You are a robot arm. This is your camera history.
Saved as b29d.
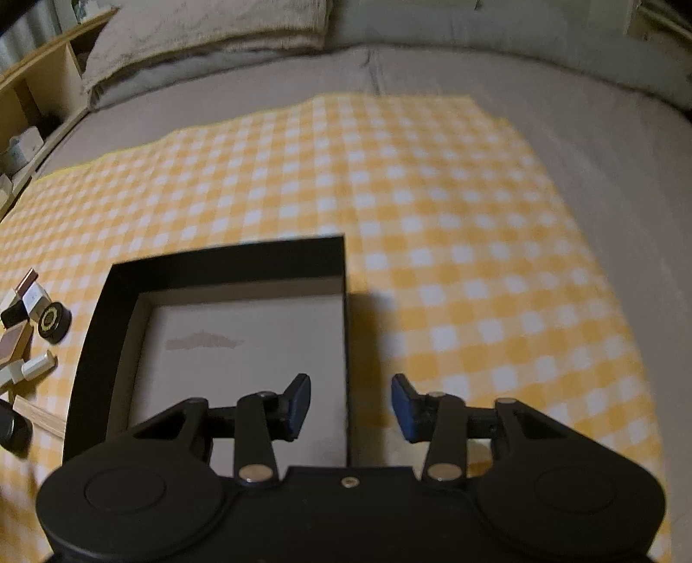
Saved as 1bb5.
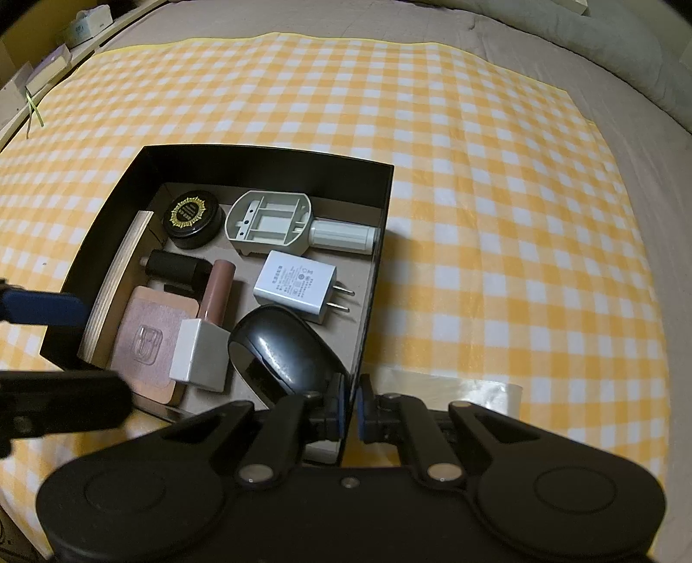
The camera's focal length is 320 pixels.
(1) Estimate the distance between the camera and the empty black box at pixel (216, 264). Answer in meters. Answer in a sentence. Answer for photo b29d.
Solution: It's 0.21 meters away.
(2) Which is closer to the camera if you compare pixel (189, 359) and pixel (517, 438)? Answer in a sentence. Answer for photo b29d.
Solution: I'd say pixel (517, 438).
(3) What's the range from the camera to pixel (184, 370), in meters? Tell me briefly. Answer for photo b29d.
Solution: Depth: 0.23 meters.
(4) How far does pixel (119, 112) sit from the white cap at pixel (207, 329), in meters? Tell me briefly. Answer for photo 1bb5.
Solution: Roughly 0.39 meters.
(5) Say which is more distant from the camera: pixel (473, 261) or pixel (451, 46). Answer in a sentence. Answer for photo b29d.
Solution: Pixel (451, 46) lies farther out.
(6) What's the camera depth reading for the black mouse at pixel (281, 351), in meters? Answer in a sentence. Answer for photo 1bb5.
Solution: That's 0.18 meters.
